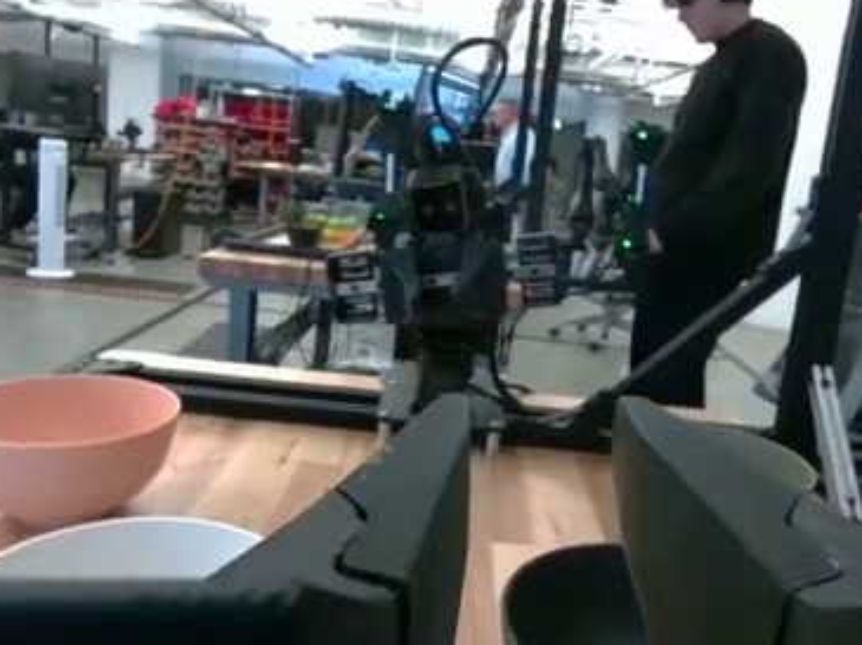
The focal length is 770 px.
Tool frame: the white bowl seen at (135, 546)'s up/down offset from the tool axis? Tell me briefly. Just 7.7 inches down.
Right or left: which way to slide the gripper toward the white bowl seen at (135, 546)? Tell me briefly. Left, as far as I can tell.
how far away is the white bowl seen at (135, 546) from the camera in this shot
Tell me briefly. Maybe 15.3 inches.
